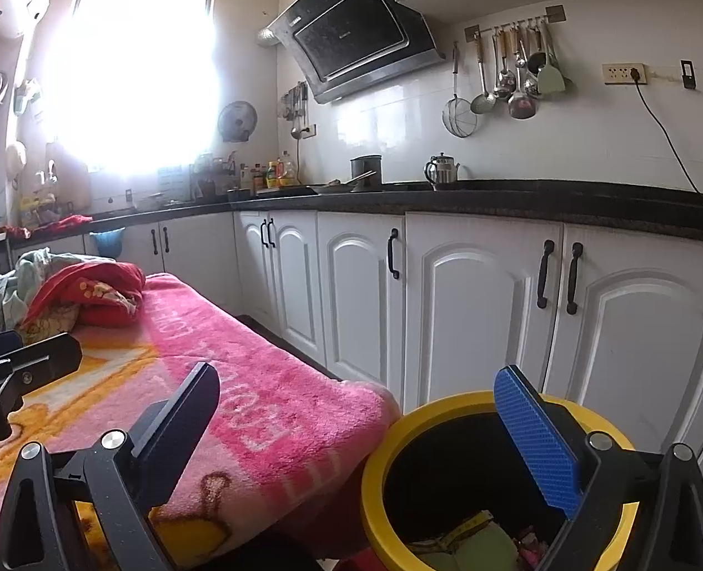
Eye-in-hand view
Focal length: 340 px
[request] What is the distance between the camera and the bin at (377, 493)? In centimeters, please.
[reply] That's 24.7 centimeters.
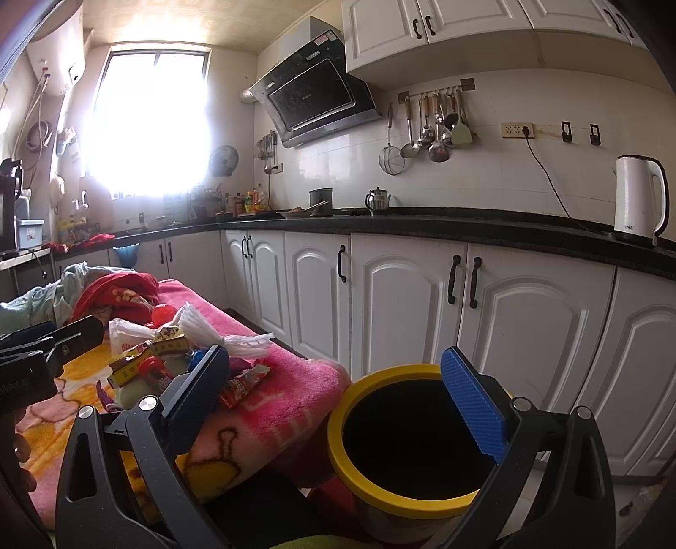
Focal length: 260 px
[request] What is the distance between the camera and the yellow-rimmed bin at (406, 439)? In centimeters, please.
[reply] That's 40.9 centimeters.
